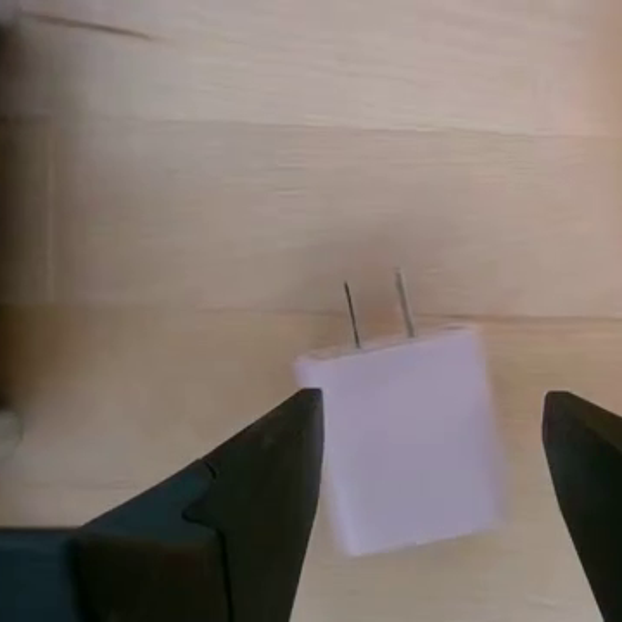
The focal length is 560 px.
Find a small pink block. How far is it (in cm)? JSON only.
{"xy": [413, 489], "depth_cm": 12.4}
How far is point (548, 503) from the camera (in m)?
0.153
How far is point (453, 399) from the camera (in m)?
0.124
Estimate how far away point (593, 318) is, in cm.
15.0
